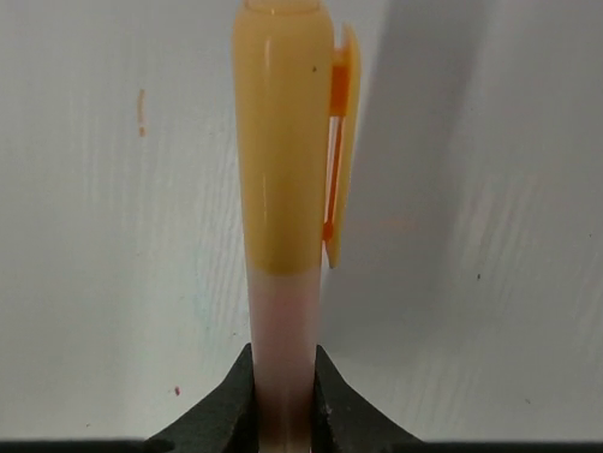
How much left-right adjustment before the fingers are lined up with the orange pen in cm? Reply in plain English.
Measured left/right from the fingertips, the orange pen sits 0.3 cm to the right.
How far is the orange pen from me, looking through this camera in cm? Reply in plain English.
From the viewpoint of this photo, the orange pen is 6.4 cm away.
